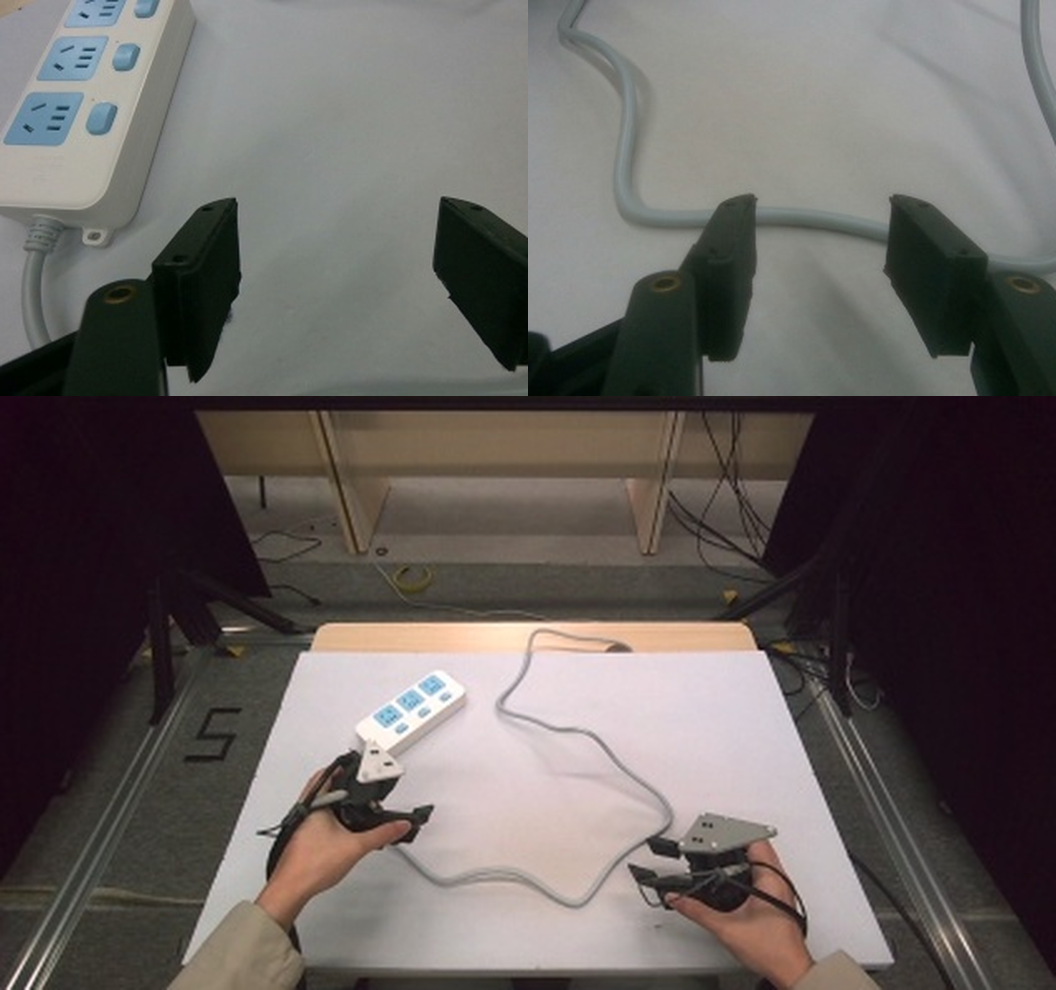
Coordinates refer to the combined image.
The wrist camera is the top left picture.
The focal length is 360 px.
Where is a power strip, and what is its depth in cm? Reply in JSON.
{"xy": [83, 99], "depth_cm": 18.9}
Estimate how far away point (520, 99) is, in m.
0.202
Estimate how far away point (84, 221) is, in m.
0.173
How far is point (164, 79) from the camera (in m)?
0.211
